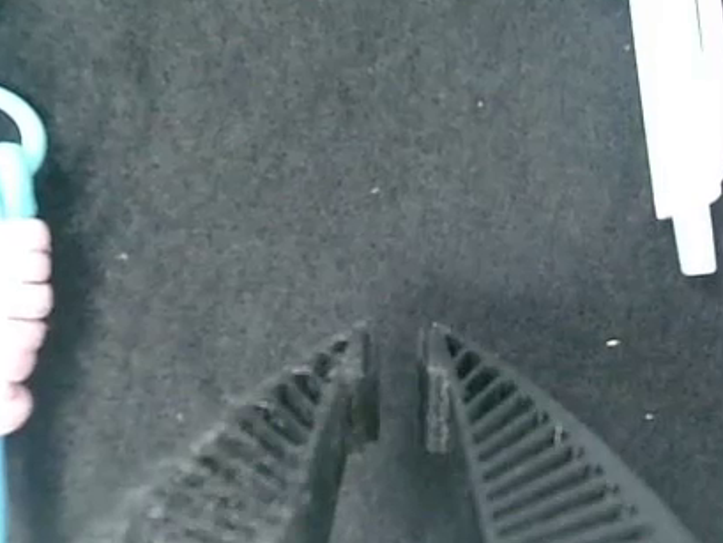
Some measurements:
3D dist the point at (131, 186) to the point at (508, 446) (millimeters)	82
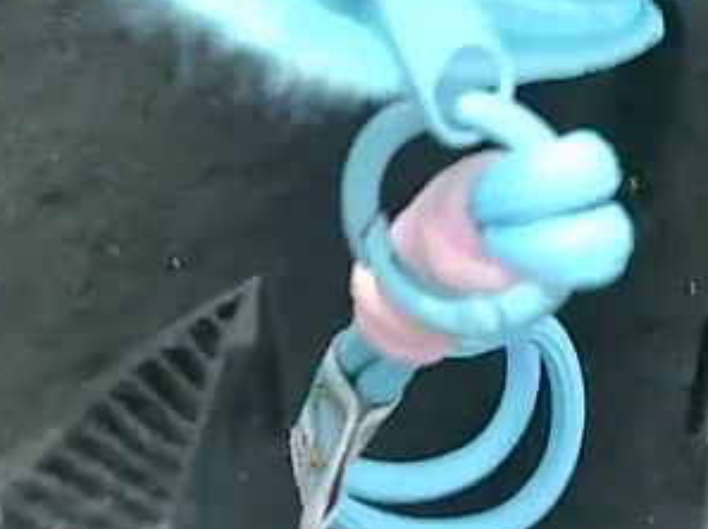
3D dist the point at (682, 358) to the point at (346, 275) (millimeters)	64
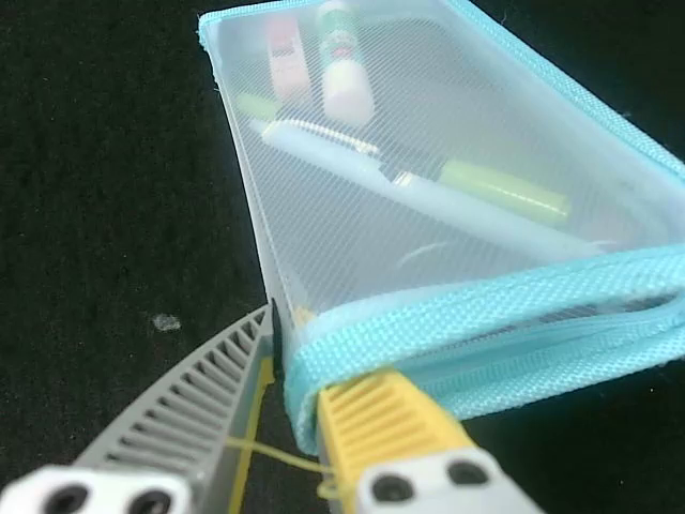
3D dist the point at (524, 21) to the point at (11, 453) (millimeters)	383
